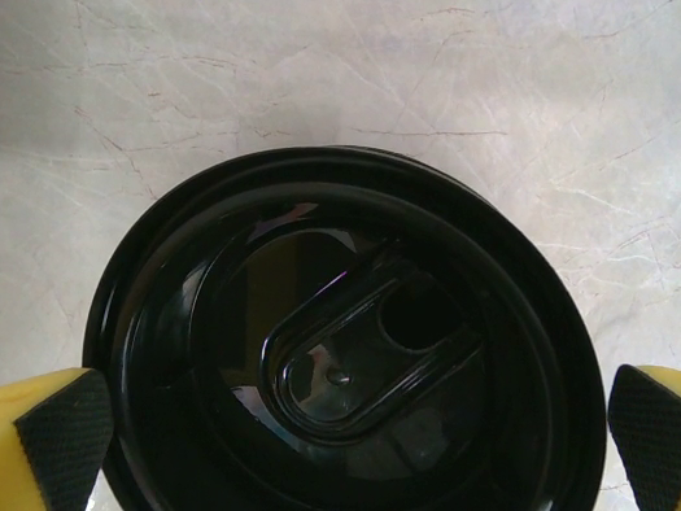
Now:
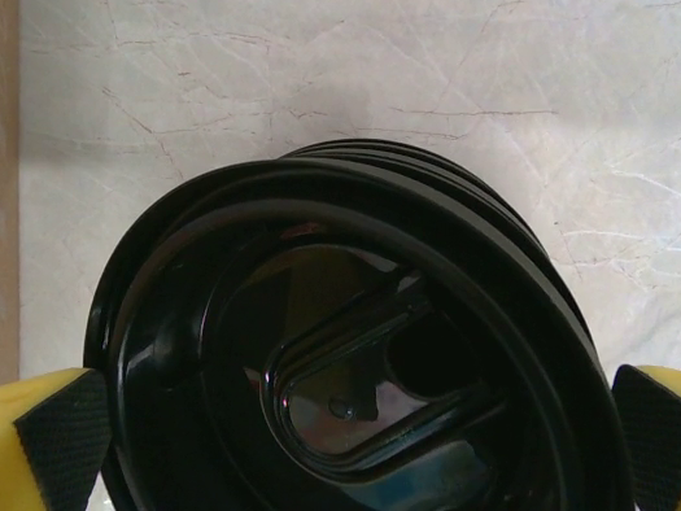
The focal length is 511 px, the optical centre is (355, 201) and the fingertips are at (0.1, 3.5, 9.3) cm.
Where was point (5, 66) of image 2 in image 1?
out of view
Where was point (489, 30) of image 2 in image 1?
[442, 57]
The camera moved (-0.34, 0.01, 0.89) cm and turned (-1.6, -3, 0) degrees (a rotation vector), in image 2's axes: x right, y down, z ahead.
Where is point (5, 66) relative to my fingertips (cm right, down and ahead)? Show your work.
Match in image 1: out of view, so can't triangulate
Depth by eye ≈ 12.6 cm
Right of the camera ≈ -8.8 cm
Down from the camera ≈ -3.4 cm
From the fingertips = (right, down, depth) − fingertips = (-8.8, -3.4, 12.6) − (0.1, 3.5, 9.3) = (-8.9, -6.9, 3.3) cm
Between the fingers? no
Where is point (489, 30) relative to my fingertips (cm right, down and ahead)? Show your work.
Match in image 1: (442, 57)
Lens distortion: small, but the parallax is too slight for a reliable depth
Depth by eye ≈ 14.1 cm
Right of the camera = (x − centre x) × depth / focal length = (489 − 355) × 14.1 / 511 = 3.7 cm
Down from the camera = (y − centre y) × depth / focal length = (30 − 201) × 14.1 / 511 = -4.7 cm
From the fingertips = (right, down, depth) − fingertips = (3.7, -4.7, 14.1) − (0.1, 3.5, 9.3) = (3.6, -8.2, 4.8) cm
Between the fingers? no
